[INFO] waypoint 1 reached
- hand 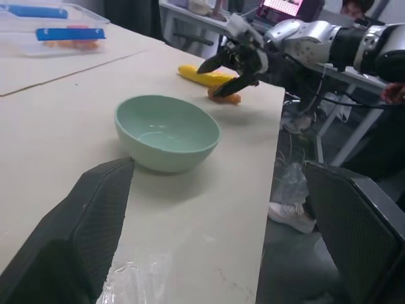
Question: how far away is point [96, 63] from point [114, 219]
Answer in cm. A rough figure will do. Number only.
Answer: 53

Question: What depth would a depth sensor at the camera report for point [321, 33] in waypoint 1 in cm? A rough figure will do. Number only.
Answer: 40

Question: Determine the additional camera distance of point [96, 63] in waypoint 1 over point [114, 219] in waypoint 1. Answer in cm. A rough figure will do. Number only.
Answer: 45

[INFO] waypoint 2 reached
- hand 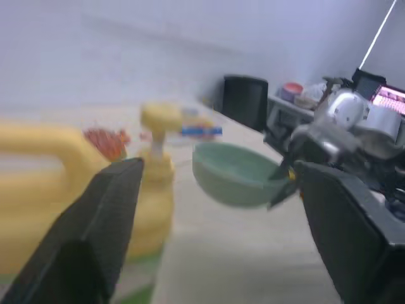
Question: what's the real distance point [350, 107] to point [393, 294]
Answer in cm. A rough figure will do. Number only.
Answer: 28

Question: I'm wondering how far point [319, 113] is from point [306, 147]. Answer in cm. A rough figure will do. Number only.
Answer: 5

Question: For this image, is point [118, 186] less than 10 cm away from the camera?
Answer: Yes.

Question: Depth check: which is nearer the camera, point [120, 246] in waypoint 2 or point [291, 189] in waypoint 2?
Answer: point [120, 246] in waypoint 2

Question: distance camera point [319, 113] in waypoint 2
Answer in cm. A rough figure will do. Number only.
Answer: 30

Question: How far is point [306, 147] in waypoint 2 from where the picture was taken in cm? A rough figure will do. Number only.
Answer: 29

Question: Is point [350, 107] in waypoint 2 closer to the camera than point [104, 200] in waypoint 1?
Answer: No.

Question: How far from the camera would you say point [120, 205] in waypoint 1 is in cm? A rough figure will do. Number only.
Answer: 8

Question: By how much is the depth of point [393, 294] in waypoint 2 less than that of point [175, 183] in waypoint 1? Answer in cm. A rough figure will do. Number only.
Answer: 23

